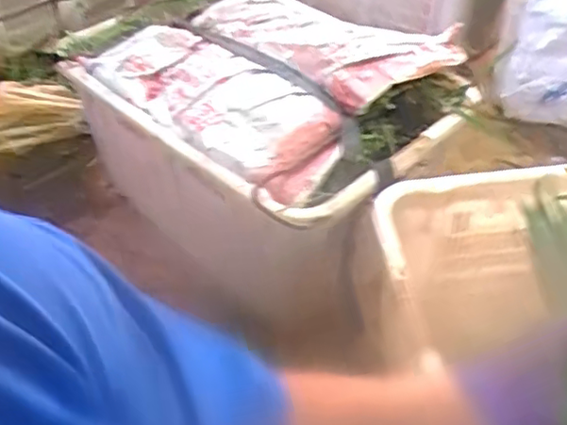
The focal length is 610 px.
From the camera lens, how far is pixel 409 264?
100.2cm

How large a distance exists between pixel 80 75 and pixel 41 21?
31.97 inches

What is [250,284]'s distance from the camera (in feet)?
3.64

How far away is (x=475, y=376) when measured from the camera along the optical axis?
0.41m

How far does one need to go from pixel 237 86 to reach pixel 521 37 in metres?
0.74

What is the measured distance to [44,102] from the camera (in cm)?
133.9

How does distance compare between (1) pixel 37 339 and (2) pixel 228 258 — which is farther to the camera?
(2) pixel 228 258

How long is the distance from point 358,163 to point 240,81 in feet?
0.89

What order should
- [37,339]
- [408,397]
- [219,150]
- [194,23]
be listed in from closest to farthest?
[37,339], [408,397], [219,150], [194,23]

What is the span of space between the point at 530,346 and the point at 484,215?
562 mm

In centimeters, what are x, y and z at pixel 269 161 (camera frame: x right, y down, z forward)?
(-2.1, -7.7, 93.1)

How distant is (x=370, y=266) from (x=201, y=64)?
47.1 centimetres

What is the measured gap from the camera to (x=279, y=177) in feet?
2.96

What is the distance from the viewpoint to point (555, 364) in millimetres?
395

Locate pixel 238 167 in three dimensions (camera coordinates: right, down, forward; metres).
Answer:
(-0.068, -0.068, 0.930)

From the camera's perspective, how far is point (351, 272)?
1021 mm

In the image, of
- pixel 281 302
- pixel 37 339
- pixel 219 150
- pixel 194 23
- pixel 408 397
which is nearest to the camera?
pixel 37 339

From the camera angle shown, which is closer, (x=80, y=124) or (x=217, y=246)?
(x=217, y=246)

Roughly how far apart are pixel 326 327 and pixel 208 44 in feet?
1.90

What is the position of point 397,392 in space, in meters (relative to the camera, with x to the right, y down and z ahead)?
(0.079, 0.124, 0.419)

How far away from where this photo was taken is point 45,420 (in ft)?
0.69

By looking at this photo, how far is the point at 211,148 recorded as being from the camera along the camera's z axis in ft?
3.18

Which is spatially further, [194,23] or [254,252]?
[194,23]
